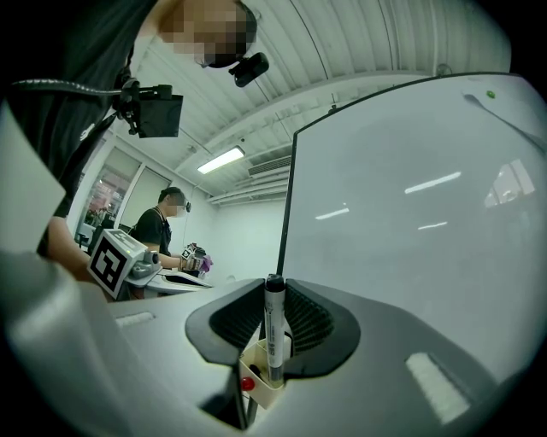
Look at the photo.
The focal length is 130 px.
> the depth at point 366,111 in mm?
287 mm
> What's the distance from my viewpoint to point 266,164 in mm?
2239 mm
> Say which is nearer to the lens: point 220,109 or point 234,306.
Point 234,306
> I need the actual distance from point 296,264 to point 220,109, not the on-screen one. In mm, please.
2159 mm
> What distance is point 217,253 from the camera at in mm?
3428 mm
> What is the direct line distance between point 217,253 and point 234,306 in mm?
3862 mm
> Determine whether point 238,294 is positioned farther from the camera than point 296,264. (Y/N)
N
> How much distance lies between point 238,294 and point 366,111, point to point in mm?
537 mm
